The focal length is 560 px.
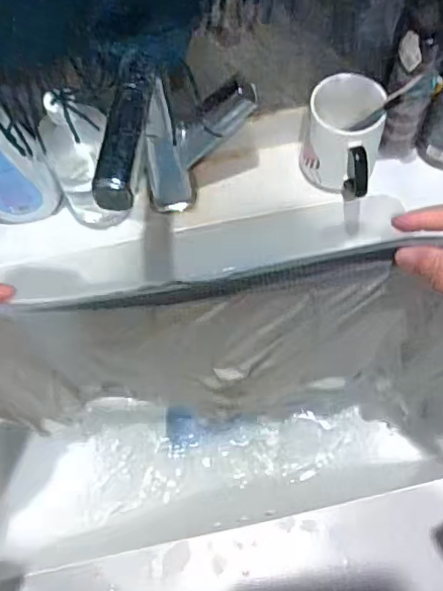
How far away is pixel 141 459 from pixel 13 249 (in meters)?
0.29

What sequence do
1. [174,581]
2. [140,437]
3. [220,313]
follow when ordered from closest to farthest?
[220,313] < [174,581] < [140,437]

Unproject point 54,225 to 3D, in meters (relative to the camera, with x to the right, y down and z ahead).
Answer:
(-0.199, -0.082, 0.688)

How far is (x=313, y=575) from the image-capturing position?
51.7 centimetres

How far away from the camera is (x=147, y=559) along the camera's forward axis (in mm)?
534

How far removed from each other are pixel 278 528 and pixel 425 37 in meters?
0.50

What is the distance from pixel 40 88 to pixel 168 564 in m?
0.46

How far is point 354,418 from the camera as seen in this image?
2.140 ft

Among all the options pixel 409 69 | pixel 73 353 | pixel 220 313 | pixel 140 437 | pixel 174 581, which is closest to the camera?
pixel 220 313

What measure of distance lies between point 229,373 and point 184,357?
5.0 centimetres

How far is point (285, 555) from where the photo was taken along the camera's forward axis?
52.4 cm

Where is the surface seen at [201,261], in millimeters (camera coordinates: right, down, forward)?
(-24, -42, 711)

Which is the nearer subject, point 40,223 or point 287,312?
point 287,312

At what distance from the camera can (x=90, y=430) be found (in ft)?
2.18

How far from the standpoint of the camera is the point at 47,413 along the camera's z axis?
0.52 meters

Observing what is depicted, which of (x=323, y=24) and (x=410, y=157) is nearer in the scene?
(x=323, y=24)

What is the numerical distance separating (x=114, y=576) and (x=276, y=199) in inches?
17.76

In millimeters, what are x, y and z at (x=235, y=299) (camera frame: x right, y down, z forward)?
(9, 3, 387)

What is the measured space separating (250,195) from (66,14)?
27.9 cm

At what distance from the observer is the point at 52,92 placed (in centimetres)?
53.3

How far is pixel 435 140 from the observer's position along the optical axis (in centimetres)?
66.9

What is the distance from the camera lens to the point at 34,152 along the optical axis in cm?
57.4
